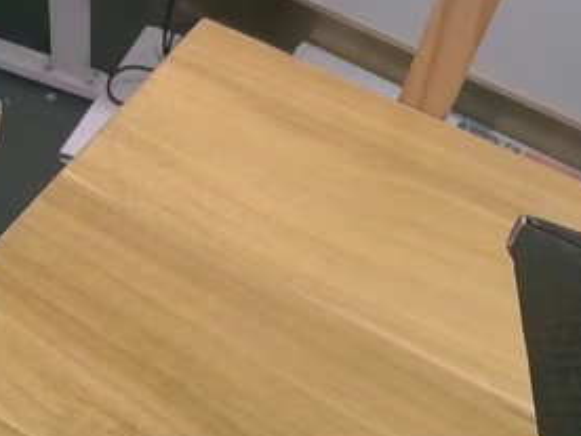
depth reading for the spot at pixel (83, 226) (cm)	32.4
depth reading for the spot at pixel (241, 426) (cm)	25.1
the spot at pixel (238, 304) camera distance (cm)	27.7
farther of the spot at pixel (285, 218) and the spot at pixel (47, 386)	spot at pixel (285, 218)
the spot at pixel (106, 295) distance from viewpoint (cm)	27.7
